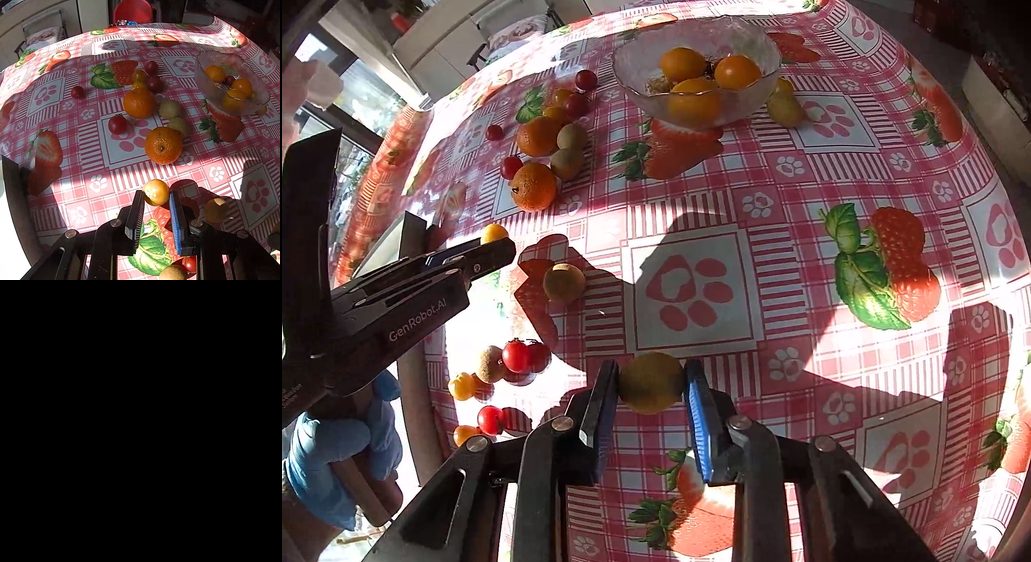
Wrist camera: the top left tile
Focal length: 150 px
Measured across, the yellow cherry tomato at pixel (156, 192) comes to 2 cm.
